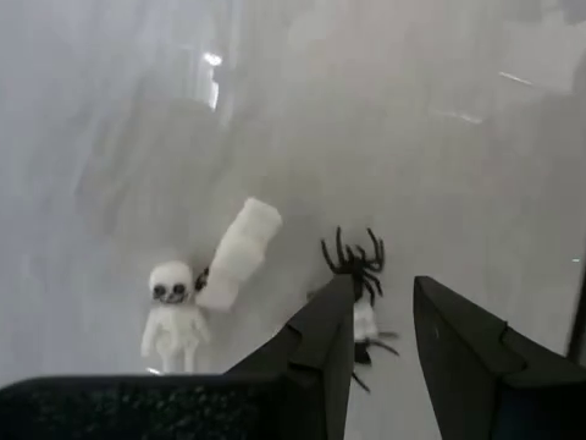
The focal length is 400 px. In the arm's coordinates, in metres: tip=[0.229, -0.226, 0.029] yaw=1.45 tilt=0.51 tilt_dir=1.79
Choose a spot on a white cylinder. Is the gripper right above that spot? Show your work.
White cylinder: at (238, 249)
Going straight down, the gripper lands at: (334, 263)
Gap right in the picture ≈ -0.034 m
Gap up in the picture ≈ 0.011 m
Picture right, in the arm's axes = (cos(yaw), sin(yaw)) = (cos(1.45), sin(1.45)) = (0.121, 0.993)
Picture up, in the arm's axes = (-sin(yaw), cos(yaw)) = (-0.993, 0.121)
Move = gap right × picture right + gap up × picture up = -0.034 × (0.121, 0.993) + 0.011 × (-0.993, 0.121) = (-0.015, -0.032) m
Target = tip + move = (0.229, -0.226) + (-0.015, -0.032) = (0.214, -0.258) m
Length of the move = √((-0.015)² + (-0.032)²) = 0.035 m
Lined up (within 0.02 m)? 0.035 ≥ 0.02, so no
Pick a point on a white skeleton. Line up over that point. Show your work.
White skeleton: at (176, 311)
Going straight down, the gripper lands at: (334, 263)
Gap right in the picture ≈ -0.052 m
Gap up in the picture ≈ -0.005 m
Picture right, in the arm's axes = (cos(yaw), sin(yaw)) = (cos(1.45), sin(1.45)) = (0.121, 0.993)
Picture up, in the arm's axes = (-sin(yaw), cos(yaw)) = (-0.993, 0.121)
Move = gap right × picture right + gap up × picture up = -0.052 × (0.121, 0.993) + (-0.005) × (-0.993, 0.121) = (-0.001, -0.052) m
Target = tip + move = (0.229, -0.226) + (-0.001, -0.052) = (0.228, -0.278) m
Length of the move = √((-0.001)² + (-0.052)²) = 0.052 m
Lined up before moving (within 0.02 m)? 0.052 ≥ 0.02, so no
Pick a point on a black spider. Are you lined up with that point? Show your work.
Black spider: at (357, 259)
Going straight down, the gripper lands at: (334, 263)
Gap right in the picture ≈ 0.009 m
Gap up in the picture ≈ 0.001 m
Picture right, in the arm's axes = (cos(yaw), sin(yaw)) = (cos(1.45), sin(1.45)) = (0.121, 0.993)
Picture up, in the arm's axes = (-sin(yaw), cos(yaw)) = (-0.993, 0.121)
Move = gap right × picture right + gap up × picture up = 0.009 × (0.121, 0.993) + 0.001 × (-0.993, 0.121) = (0.000, 0.009) m
Target = tip + move = (0.229, -0.226) + (0.000, 0.009) = (0.229, -0.217) m
Length of the move = √(0.000² + 0.009²) = 0.009 m
Lined up (within 0.02 m)? 0.009 < 0.02, so yes
